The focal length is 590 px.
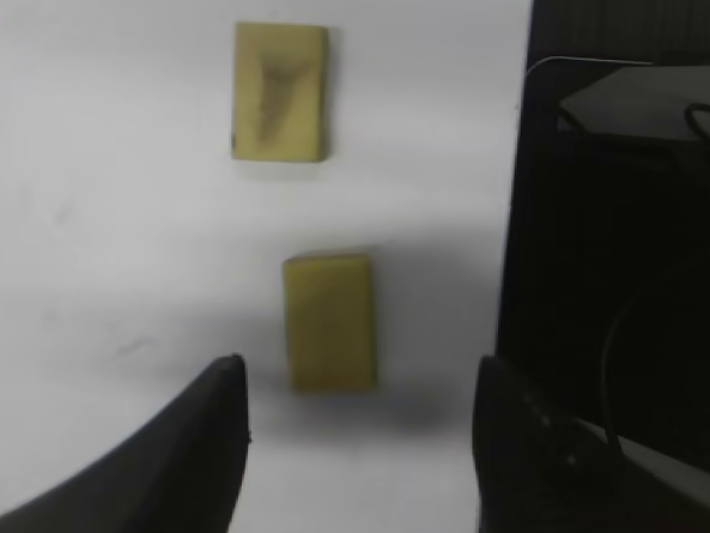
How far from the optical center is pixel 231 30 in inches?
5.95

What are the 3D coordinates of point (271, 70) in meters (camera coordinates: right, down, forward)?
(-0.020, -0.047, 0.140)

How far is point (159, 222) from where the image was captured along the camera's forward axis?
6.18 inches

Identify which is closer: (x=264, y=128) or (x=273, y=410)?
(x=264, y=128)

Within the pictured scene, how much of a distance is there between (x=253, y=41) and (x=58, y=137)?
0.194 feet

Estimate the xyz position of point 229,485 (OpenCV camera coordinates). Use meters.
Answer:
(-0.023, 0.039, 0.108)

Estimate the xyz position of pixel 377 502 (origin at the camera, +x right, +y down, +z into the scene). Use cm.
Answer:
(0.6, 6.5, 16.7)

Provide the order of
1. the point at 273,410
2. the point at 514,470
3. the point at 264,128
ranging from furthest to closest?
1. the point at 273,410
2. the point at 264,128
3. the point at 514,470

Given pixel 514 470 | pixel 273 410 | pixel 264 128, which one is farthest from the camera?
pixel 273 410

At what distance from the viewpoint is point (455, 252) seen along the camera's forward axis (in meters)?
0.159

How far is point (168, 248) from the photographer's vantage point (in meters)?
0.158

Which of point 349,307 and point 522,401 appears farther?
point 349,307

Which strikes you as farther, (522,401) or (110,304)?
(110,304)

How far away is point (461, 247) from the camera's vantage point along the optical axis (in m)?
0.159

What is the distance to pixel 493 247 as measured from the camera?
159mm

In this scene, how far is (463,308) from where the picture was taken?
16.1cm

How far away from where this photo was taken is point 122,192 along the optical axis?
156 millimetres

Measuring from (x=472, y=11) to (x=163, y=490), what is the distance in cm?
13.3

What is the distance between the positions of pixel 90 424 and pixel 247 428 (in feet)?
0.219

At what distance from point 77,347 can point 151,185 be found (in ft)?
0.160

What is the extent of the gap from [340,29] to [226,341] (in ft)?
0.290

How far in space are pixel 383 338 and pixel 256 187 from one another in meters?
0.053

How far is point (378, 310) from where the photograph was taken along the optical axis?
0.161 meters
